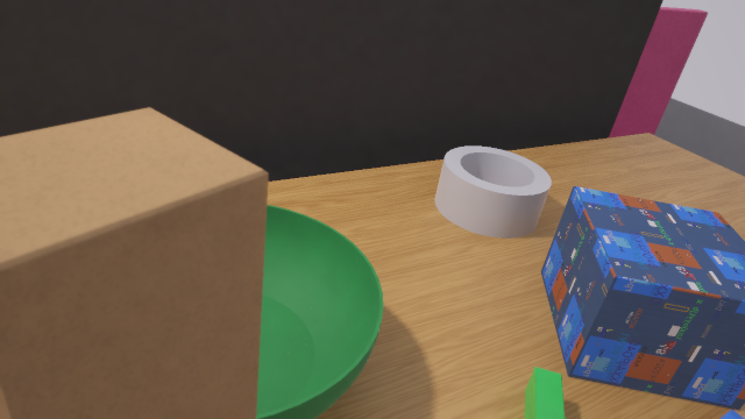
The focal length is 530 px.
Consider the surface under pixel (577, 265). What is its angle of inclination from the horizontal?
90 deg

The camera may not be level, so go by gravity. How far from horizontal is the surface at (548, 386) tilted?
0 deg

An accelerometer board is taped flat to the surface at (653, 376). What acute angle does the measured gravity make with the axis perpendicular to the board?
90 deg

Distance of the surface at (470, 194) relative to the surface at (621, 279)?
0.196 metres

